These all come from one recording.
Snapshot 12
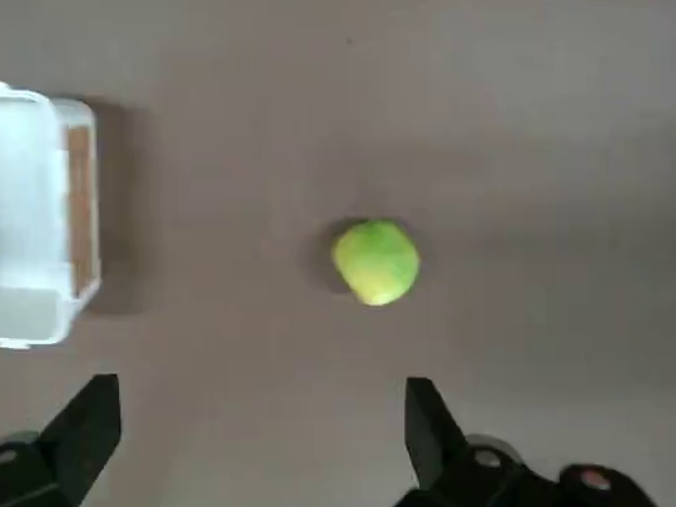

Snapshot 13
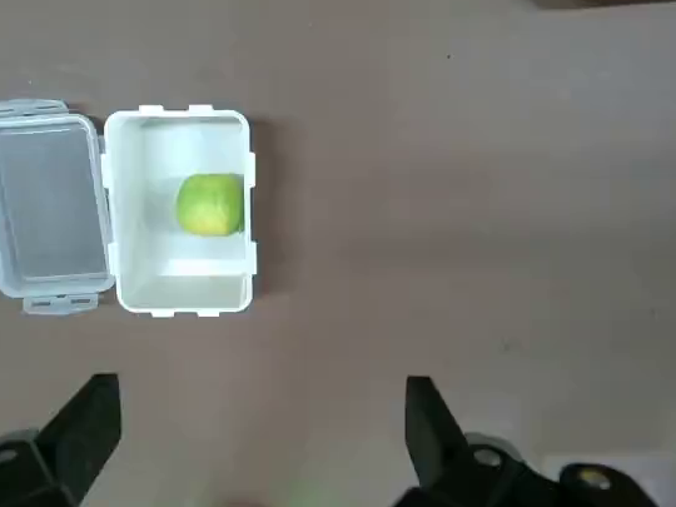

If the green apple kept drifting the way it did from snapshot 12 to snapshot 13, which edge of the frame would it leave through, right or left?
left

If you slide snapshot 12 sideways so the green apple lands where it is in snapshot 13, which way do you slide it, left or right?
left

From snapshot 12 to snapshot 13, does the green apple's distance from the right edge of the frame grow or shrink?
grow

